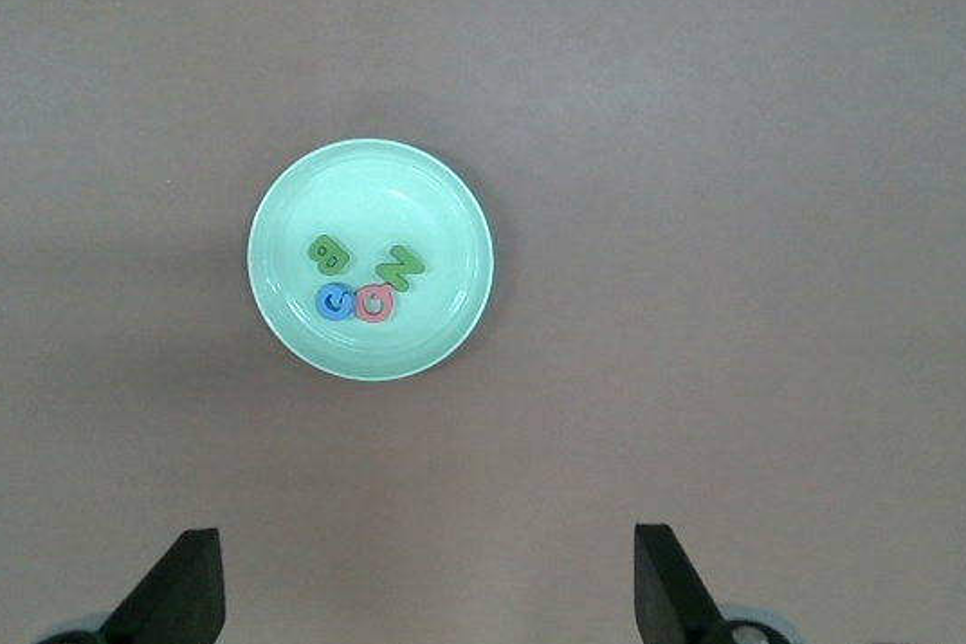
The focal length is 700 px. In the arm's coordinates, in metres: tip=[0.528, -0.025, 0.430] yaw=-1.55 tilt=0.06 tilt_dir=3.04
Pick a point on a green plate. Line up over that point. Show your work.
Green plate: at (368, 253)
Where the gripper would land: (460, 266)
Offset right in the image ≈ -0.076 m
Offset up in the image ≈ 0.012 m
Image right, in the arm's axes = (cos(yaw), sin(yaw)) = (cos(-1.55), sin(-1.55)) = (0.021, -1.000)
Image up, in the arm's axes = (-sin(yaw), cos(yaw)) = (1.000, 0.021)
Move = offset right * image right + offset up * image up = -0.076 * (0.021, -1.000) + 0.012 * (1.000, 0.021) = (0.010, 0.076) m
Goal = tip + move = (0.528, -0.025) + (0.010, 0.076) = (0.538, 0.051) m
Distance to move = sqrt(0.010^2 + 0.076^2) = 0.077 m
Lined up before the move (within 0.02 m)? 0.077 >= 0.02, so no
